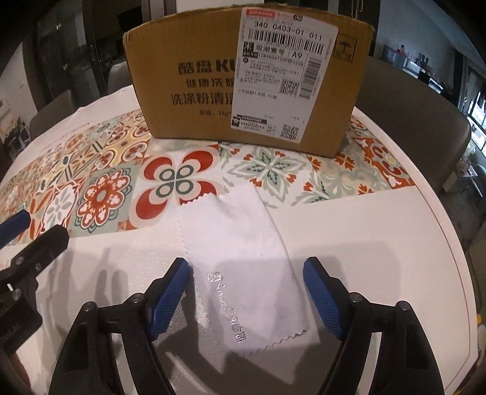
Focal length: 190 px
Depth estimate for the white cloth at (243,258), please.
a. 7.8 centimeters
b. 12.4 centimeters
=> b. 12.4 centimeters
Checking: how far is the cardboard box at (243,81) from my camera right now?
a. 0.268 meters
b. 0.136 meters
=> b. 0.136 meters
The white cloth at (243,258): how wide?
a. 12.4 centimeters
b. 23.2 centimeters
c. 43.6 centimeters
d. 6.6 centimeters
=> d. 6.6 centimeters
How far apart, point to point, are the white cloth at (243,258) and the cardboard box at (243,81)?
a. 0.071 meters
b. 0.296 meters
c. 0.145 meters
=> c. 0.145 meters
